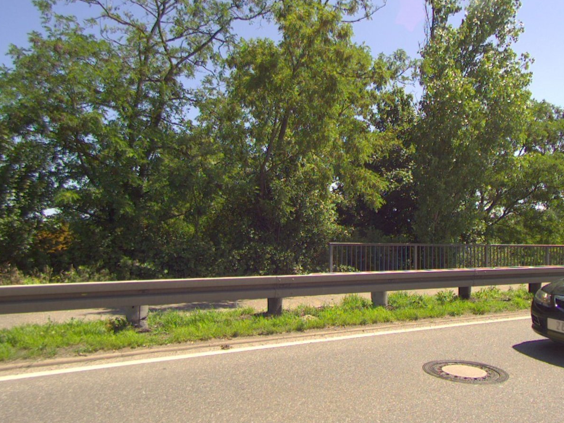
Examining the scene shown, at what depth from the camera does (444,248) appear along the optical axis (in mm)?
12630

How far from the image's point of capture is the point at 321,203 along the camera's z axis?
12.6 m

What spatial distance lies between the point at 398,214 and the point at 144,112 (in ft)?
30.1

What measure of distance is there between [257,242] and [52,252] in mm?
4451

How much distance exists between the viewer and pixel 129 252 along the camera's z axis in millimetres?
10234

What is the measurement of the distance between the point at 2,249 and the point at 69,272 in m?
1.35

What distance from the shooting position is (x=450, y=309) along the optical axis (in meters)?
7.68

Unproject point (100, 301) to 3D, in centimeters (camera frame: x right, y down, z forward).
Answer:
(-215, 103, 558)

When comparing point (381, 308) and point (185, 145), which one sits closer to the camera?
point (381, 308)

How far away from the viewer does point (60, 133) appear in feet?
34.1

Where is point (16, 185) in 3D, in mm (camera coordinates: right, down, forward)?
(-5120, -484, 9187)

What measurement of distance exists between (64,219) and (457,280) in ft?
24.9

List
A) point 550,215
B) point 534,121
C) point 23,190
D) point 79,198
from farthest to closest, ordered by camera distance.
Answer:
point 550,215 → point 534,121 → point 79,198 → point 23,190

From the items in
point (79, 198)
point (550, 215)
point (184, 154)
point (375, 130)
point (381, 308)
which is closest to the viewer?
point (381, 308)

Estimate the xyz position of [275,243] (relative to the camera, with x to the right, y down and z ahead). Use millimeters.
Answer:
(-151, 783, 11913)

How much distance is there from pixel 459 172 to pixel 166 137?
24.4 ft

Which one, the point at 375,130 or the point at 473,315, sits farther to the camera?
the point at 375,130

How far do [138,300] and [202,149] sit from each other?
5.43 m

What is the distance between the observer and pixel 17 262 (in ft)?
30.4

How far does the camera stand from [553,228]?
19.1 m

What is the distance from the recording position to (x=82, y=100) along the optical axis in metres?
10.2

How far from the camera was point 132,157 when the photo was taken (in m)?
9.81
